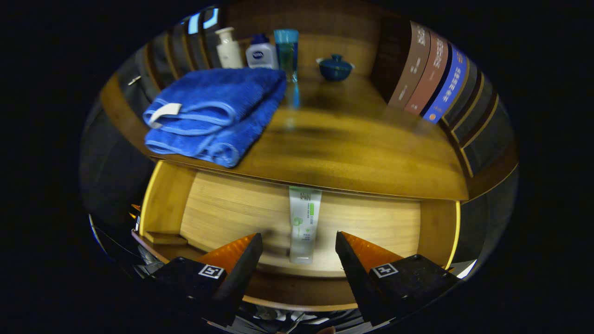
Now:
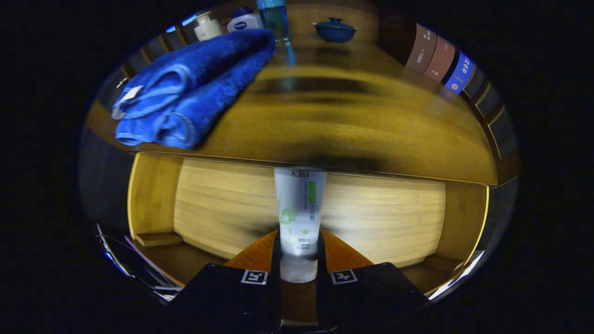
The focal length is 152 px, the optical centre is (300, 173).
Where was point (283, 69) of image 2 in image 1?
[291, 112]
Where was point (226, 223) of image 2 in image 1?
[232, 229]
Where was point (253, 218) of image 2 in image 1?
[257, 226]
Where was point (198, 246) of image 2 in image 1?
[201, 249]
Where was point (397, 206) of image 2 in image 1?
[374, 221]
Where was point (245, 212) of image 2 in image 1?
[251, 221]
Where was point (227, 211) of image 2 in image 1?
[235, 219]
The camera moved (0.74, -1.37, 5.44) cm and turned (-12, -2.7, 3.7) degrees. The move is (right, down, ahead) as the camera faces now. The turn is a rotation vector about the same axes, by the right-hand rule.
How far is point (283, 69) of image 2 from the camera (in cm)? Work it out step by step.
Same point in image 1: (291, 112)
Lens distortion: too large to triangulate
Depth by eye ≈ 12.3 cm
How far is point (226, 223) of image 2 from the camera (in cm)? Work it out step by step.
Same point in image 1: (232, 229)
Lens distortion: too large to triangulate
Depth by eye ≈ 17.6 cm
